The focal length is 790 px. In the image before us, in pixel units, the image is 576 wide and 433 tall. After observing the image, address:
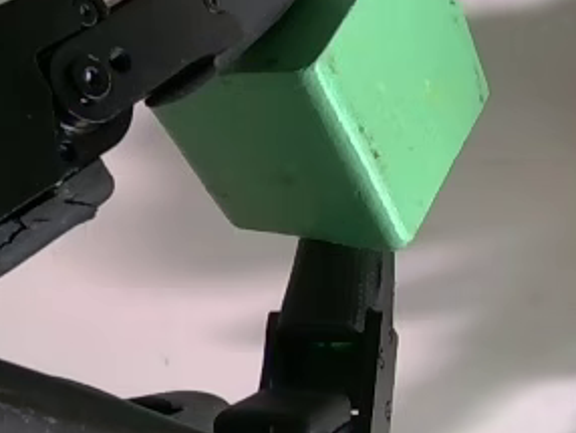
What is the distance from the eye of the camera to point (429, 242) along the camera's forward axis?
304 millimetres

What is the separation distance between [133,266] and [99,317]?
43 millimetres

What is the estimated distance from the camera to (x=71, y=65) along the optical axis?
89mm

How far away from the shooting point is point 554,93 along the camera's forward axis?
0.25 meters

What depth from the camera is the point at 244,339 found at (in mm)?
359

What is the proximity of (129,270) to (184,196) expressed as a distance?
53mm

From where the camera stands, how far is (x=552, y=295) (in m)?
0.33

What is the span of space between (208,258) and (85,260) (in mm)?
51

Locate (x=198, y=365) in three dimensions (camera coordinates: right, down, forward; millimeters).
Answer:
(-44, 72, 378)

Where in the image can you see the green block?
[337,75]

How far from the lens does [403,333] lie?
0.35m

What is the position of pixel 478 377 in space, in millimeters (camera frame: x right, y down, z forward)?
(88, 75, 378)

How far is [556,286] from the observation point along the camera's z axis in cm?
32.3

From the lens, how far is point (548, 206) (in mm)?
288
